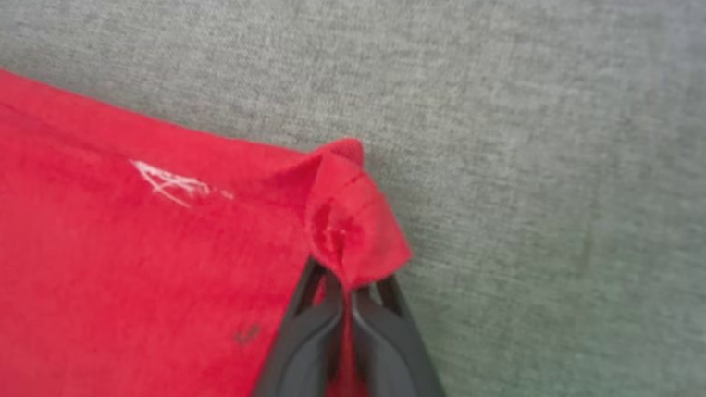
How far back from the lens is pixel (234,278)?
0.111 metres.
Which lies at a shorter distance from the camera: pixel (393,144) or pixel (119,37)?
Pixel (393,144).
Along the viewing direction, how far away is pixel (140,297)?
0.116 metres.
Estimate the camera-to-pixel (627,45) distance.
0.114 metres.
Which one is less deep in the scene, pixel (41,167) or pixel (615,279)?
Pixel (615,279).
